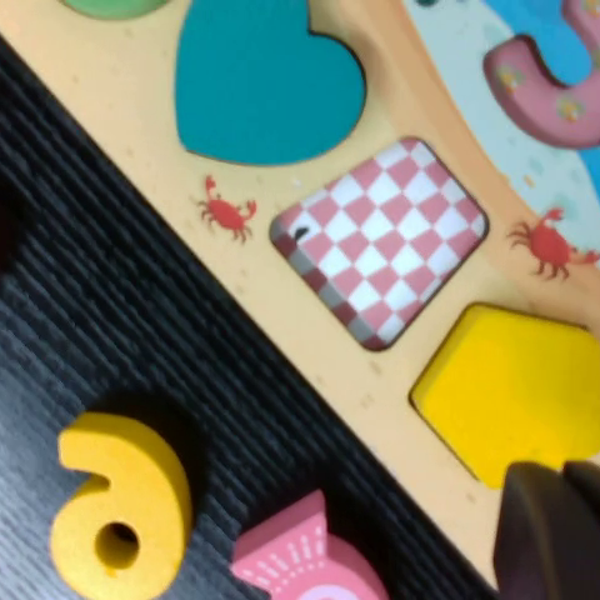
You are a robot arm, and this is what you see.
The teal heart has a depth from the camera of 13.6 cm.
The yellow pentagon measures 3.5 cm across.
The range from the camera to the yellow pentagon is 14.4 cm.
